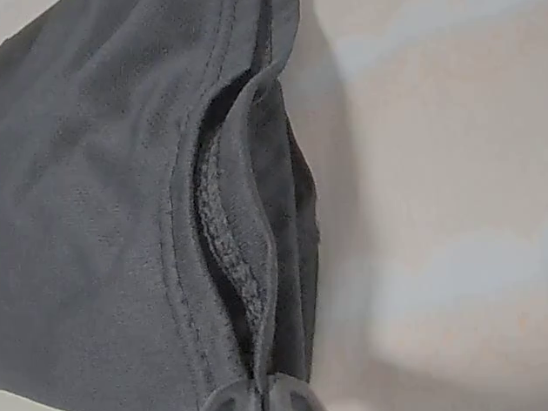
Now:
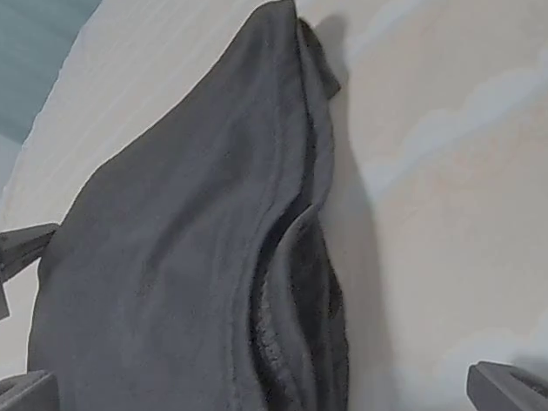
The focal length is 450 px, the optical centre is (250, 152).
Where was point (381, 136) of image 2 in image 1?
[361, 10]
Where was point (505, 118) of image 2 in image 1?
[512, 14]
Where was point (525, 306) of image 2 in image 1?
[529, 208]
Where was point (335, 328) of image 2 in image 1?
[302, 214]
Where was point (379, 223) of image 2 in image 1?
[356, 102]
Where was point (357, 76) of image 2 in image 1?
out of view
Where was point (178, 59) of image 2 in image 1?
out of view
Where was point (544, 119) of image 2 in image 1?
out of view
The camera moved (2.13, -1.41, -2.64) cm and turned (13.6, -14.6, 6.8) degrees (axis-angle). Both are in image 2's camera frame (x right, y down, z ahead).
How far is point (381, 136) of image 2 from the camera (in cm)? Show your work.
Same point in image 1: (361, 10)
Lens distortion: too large to triangulate
Depth ≈ 16.9 cm
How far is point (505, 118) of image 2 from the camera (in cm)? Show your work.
Same point in image 1: (512, 14)
Lens distortion: too large to triangulate
Depth ≈ 12.8 cm
